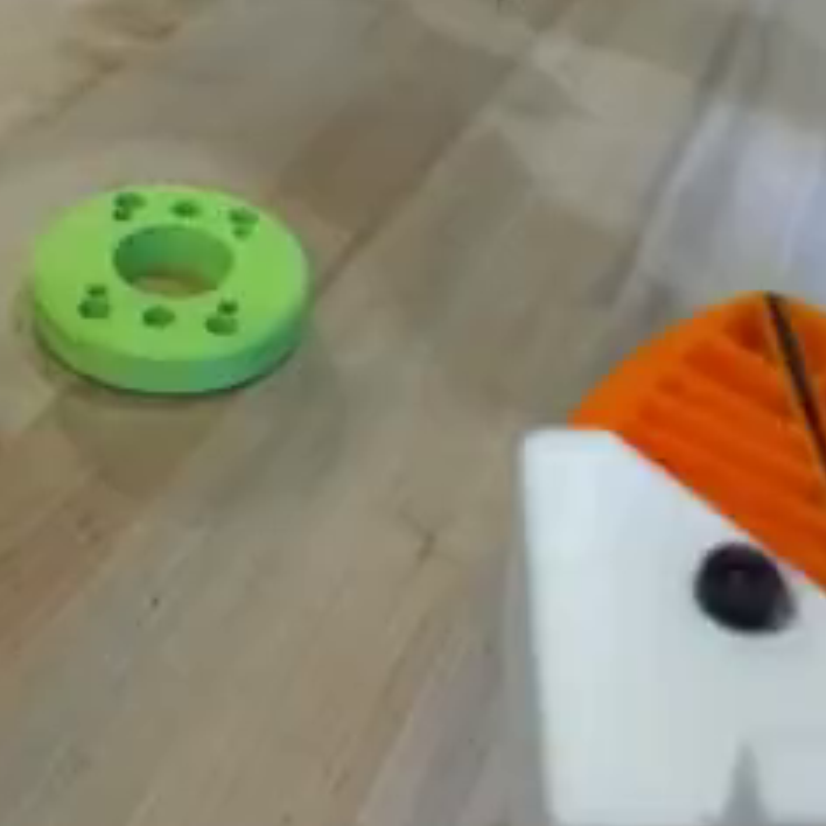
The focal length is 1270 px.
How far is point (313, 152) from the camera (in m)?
0.511
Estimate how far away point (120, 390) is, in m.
0.387
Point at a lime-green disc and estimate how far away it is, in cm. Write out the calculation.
Position in the image: (169, 264)
Edge pixels: (33, 290), (306, 290)
Size in the image = 306 - 33 = 273 px
Actual size ≈ 8.3 cm
Distance from the camera = focal length * actual size / size in the image = 1270 * 8.3 / 273 = 38.6 cm
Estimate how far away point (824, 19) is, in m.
0.708
